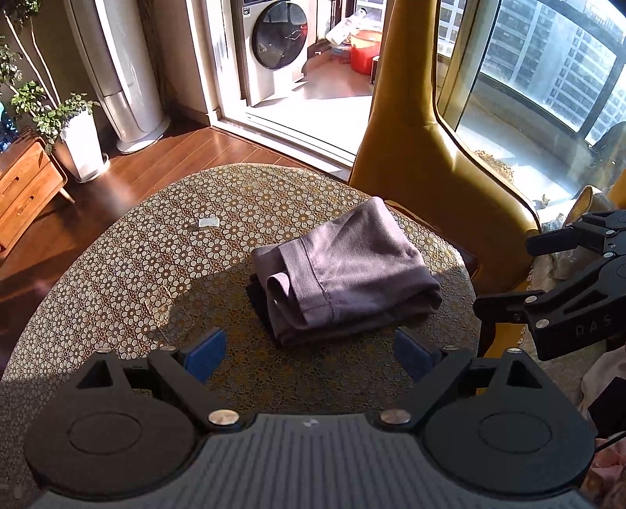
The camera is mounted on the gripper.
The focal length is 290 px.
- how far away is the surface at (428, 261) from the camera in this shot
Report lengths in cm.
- 46.8 centimetres.
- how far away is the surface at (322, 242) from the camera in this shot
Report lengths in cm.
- 41.0 centimetres.
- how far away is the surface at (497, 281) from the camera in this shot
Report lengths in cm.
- 76.6 centimetres.
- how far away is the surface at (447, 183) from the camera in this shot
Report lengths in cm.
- 68.9 centimetres.
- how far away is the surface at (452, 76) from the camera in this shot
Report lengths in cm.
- 69.5 centimetres.
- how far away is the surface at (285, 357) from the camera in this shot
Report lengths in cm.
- 38.2 centimetres.
